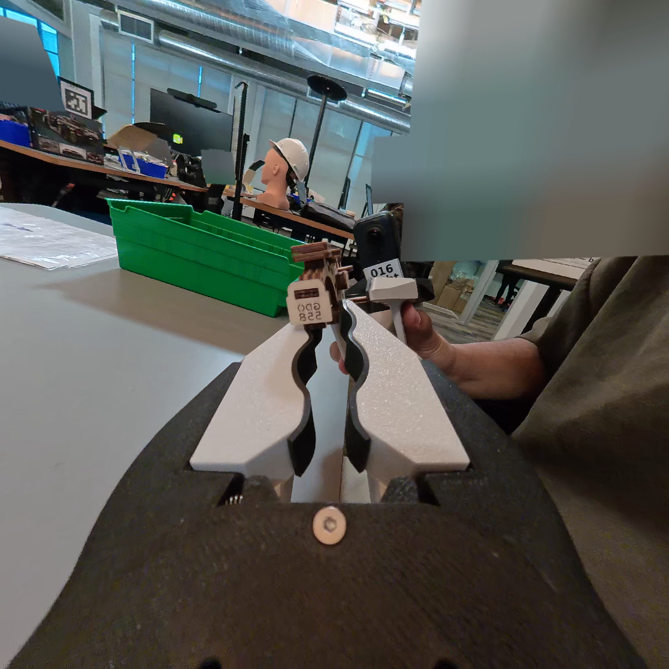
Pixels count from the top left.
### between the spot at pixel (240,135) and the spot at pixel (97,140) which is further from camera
the spot at pixel (97,140)

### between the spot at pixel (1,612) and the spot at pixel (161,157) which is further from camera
the spot at pixel (161,157)

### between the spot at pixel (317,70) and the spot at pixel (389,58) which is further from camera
the spot at pixel (317,70)

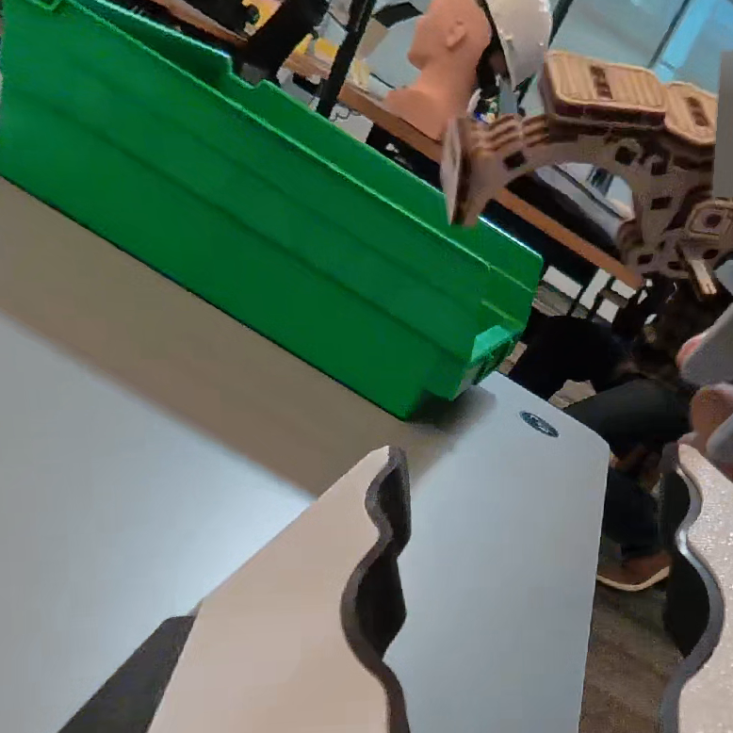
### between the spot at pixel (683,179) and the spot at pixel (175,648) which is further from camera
the spot at pixel (683,179)

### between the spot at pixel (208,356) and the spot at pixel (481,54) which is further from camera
the spot at pixel (481,54)

